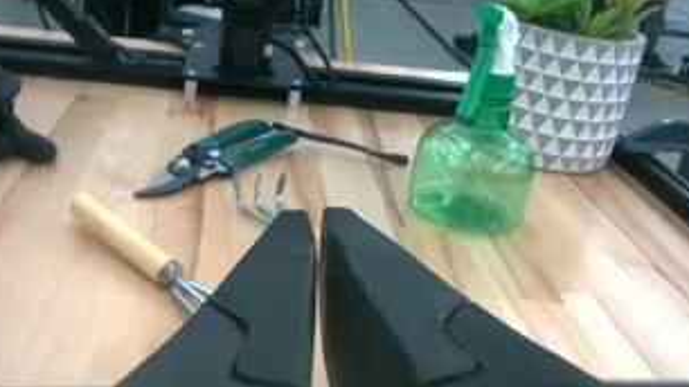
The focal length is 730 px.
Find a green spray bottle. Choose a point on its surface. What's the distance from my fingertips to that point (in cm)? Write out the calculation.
Where the fingertips would meet: at (319, 239), depth ≈ 10.9 cm
Green spray bottle: at (471, 176), depth ≈ 50.7 cm
Forward = object depth − fingertip depth = 50.7 − 10.9 = 39.8 cm
Right of the fingertips ≈ 14.5 cm
Down from the fingertips ≈ 2.4 cm
Total distance = √(forward² + right² + down²) = √(39.8² + 14.5² + 2.4²) = 42.4 cm
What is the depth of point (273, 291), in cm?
7.6
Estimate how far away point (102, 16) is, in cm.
127.2
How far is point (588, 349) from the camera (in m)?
0.411
